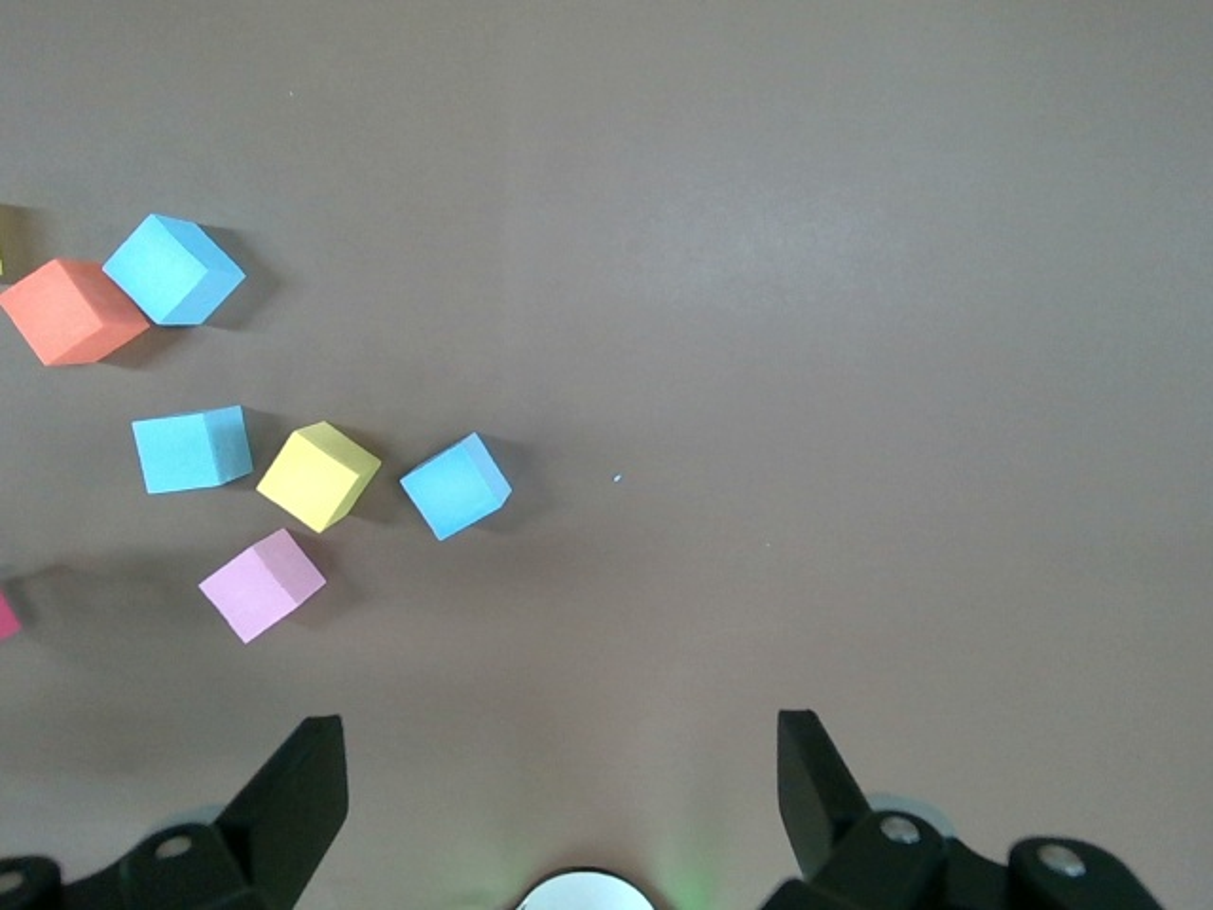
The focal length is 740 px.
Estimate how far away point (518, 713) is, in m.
0.69
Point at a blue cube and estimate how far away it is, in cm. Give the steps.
Position in the image: (457, 488)
Edge pixels: (437, 455), (478, 521)
Span in the image = √((478 - 437)² + (521 - 455)²) = 78 px
Real span ≈ 6.2 cm
Distance = focal length × real span / span in the image = 740 × 6.2 / 78 = 58.8 cm
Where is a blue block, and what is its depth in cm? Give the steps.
Position in the image: (171, 266)
Edge pixels: (138, 307), (208, 237)
Span in the image = √((208 - 138)² + (307 - 237)²) = 99 px
Real span ≈ 7.8 cm
Distance = focal length × real span / span in the image = 740 × 7.8 / 99 = 58.3 cm
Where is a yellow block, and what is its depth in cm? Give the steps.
Position in the image: (323, 469)
Edge pixels: (291, 513), (345, 437)
Span in the image = √((345 - 291)² + (513 - 437)²) = 93 px
Real span ≈ 7.6 cm
Distance = focal length × real span / span in the image = 740 × 7.6 / 93 = 60.5 cm
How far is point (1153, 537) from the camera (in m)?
0.64
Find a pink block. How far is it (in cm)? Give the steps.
Position in the image: (258, 588)
Edge pixels: (240, 553), (286, 615)
Span in the image = √((286 - 240)² + (615 - 553)²) = 77 px
Real span ≈ 6.3 cm
Distance = focal length × real span / span in the image = 740 × 6.3 / 77 = 60.5 cm
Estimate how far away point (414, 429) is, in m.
0.64
